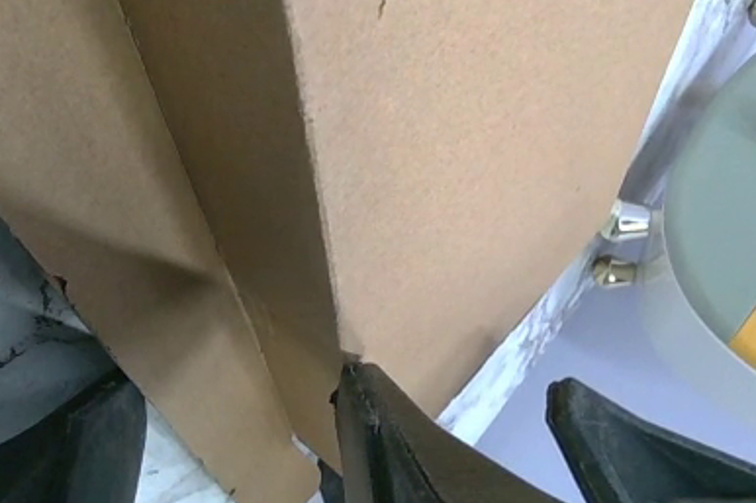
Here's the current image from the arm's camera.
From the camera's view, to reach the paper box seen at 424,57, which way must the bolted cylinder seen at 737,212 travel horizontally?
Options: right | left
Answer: left
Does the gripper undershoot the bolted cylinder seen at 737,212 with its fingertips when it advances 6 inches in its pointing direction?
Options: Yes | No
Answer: Yes
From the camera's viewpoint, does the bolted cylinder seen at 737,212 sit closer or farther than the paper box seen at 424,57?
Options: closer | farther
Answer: farther
